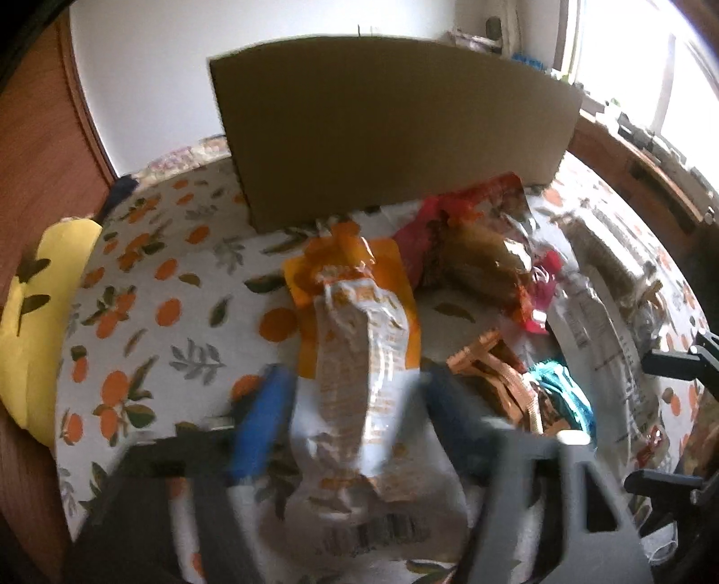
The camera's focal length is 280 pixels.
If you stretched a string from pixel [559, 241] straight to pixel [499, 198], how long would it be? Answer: Roughly 77 millimetres in a straight line.
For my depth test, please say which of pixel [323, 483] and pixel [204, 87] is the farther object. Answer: That would be pixel [204, 87].
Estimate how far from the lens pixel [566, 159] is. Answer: Close to 299 millimetres.
